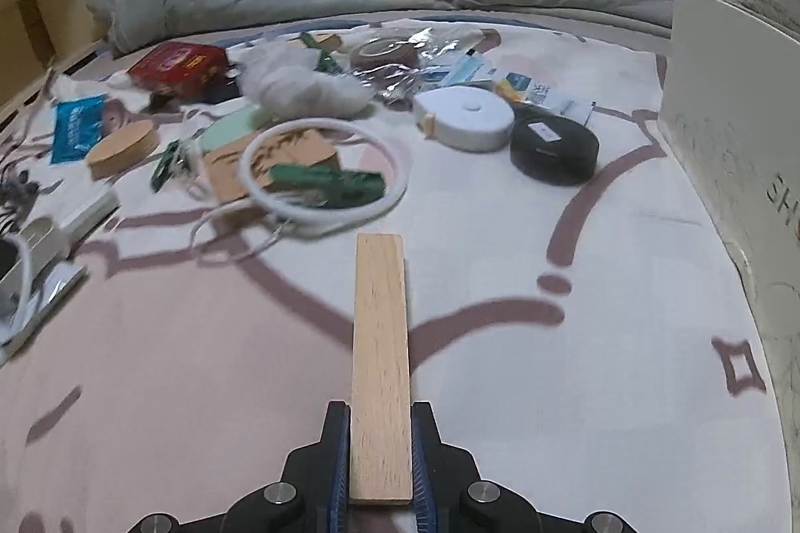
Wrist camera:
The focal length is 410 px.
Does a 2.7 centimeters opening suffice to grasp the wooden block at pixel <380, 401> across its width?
yes
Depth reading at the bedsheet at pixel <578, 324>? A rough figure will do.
13 centimeters
